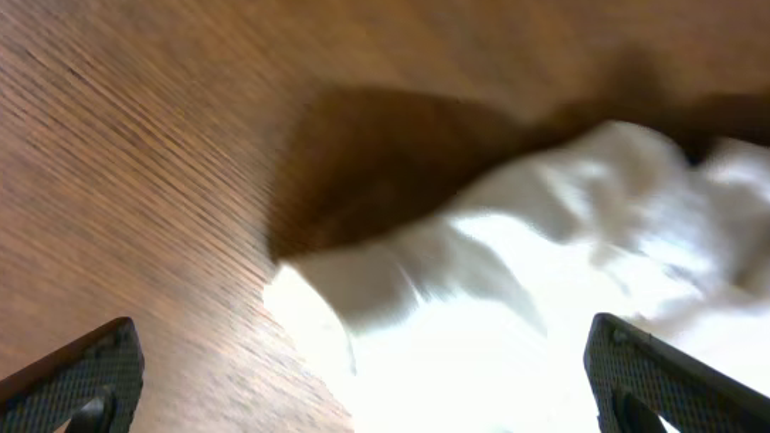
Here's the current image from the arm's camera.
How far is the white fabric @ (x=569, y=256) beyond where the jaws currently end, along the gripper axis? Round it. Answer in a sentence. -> The gripper's remaining advance to be level with the white fabric @ (x=569, y=256) is 3 cm.
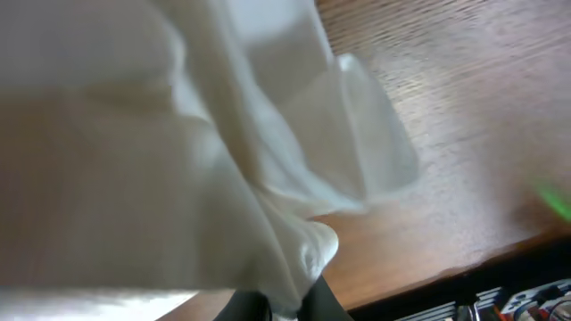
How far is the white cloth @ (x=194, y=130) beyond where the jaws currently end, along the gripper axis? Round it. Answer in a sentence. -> The gripper's remaining advance to be level with the white cloth @ (x=194, y=130) is 3 cm.
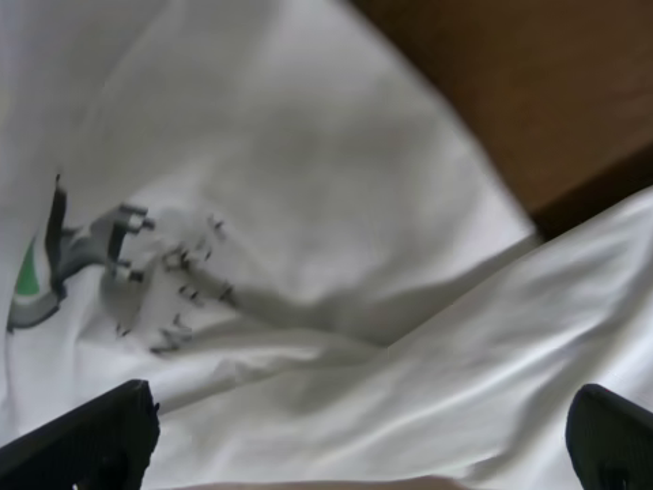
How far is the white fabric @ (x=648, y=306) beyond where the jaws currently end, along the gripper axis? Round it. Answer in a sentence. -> The gripper's remaining advance to be level with the white fabric @ (x=648, y=306) is 6 cm.
